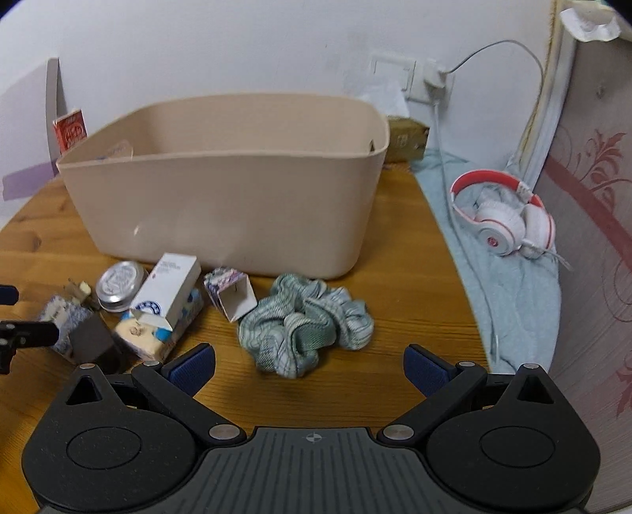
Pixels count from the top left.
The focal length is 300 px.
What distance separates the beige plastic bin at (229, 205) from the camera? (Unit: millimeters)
187 mm
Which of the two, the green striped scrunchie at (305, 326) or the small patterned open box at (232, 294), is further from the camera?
The small patterned open box
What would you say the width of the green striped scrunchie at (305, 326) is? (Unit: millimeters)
84 mm
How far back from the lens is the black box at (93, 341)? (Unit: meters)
0.161 m
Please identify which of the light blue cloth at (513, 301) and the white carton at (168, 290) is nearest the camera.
The white carton
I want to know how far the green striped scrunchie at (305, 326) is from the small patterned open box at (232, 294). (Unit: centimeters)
6.5 cm
